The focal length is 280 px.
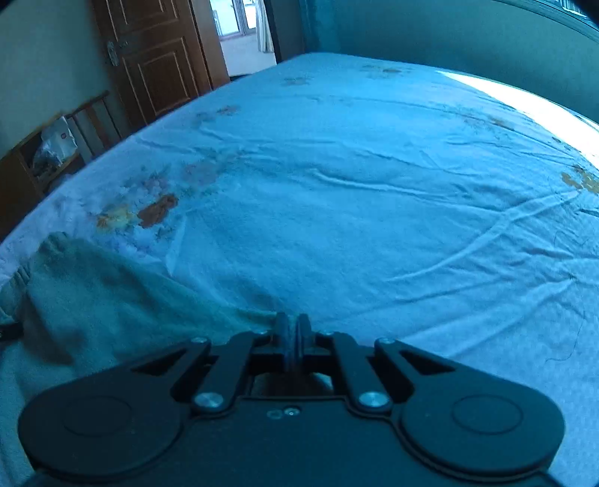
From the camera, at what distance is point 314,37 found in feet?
3.738

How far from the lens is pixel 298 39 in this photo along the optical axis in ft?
4.196

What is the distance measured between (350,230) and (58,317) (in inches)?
11.29

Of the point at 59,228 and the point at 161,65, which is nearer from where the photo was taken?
the point at 59,228

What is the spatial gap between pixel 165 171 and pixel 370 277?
366 mm

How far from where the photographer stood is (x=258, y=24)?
8.532 feet

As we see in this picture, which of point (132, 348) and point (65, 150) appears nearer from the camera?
point (132, 348)

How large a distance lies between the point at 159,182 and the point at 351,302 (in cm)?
34.4

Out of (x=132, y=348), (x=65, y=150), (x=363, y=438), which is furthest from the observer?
(x=65, y=150)

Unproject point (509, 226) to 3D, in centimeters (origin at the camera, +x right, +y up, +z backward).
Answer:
(20.6, 2.7, -20.6)

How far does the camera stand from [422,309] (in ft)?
0.576

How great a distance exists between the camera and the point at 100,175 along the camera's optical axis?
456 mm

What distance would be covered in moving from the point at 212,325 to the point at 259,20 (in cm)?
384.0

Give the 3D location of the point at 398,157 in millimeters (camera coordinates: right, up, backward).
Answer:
(128, 120, -309)

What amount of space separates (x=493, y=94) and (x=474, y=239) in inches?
24.52

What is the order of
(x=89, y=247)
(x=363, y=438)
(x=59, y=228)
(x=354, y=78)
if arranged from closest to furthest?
(x=363, y=438), (x=89, y=247), (x=59, y=228), (x=354, y=78)

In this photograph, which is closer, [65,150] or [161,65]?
[65,150]

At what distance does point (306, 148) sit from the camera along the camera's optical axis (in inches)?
14.20

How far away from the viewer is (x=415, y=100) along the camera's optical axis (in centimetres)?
45.5

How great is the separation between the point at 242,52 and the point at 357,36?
274.3 cm

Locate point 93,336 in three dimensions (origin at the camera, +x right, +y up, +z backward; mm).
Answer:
(-161, -66, -175)

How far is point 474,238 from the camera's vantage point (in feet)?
0.676

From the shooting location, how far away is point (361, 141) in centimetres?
35.0
